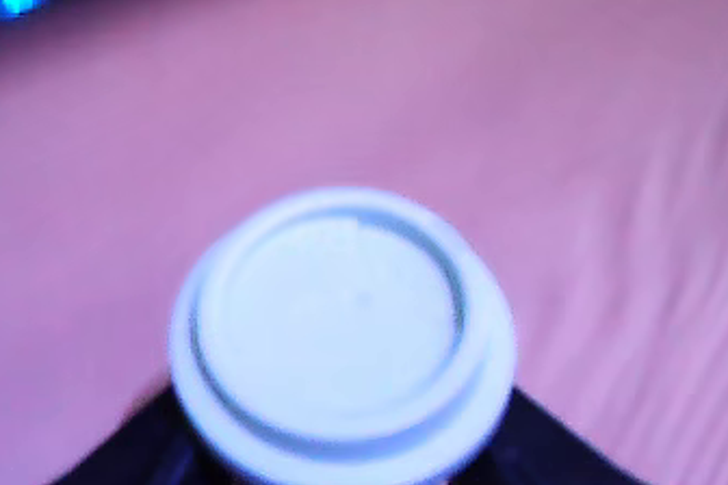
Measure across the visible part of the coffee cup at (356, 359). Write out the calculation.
Real size ~ 3.3 cm
Endpoints: (222, 460), (484, 264)
Apparent size = sqrt((484 - 222)**2 + (460 - 264)**2) = 327 px
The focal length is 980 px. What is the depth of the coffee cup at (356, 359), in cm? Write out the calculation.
Depth = focal length * real size / apparent size = 980 * 3.3 / 327 = 9.9 cm
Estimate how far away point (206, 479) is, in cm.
10.4
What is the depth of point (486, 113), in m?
0.242
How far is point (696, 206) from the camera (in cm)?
22.9
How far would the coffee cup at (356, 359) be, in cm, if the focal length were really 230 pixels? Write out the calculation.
Depth = focal length * real size / apparent size = 230 * 3.3 / 327 = 2.3 cm
